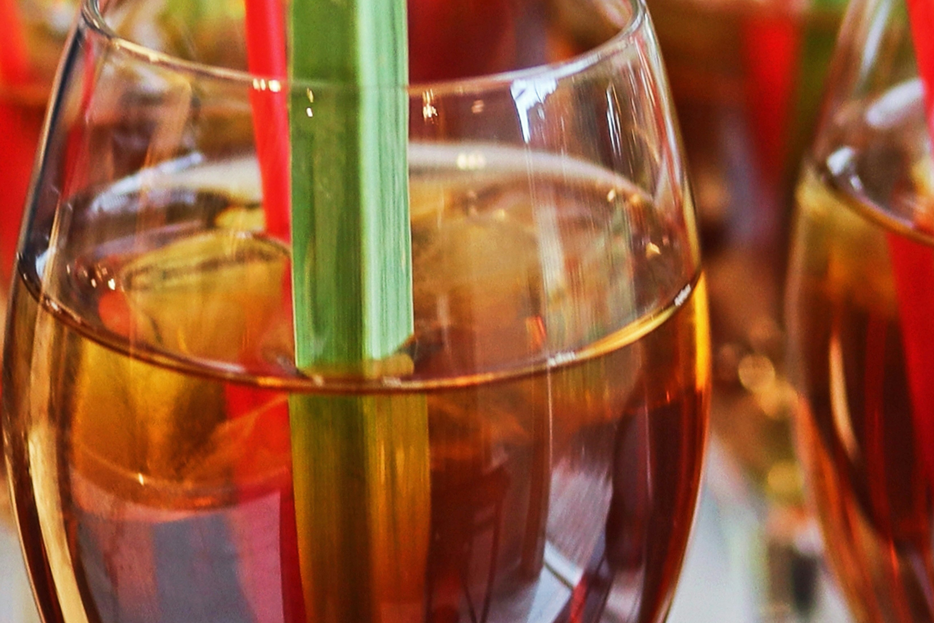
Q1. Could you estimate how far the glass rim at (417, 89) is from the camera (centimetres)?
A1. 34.3 cm

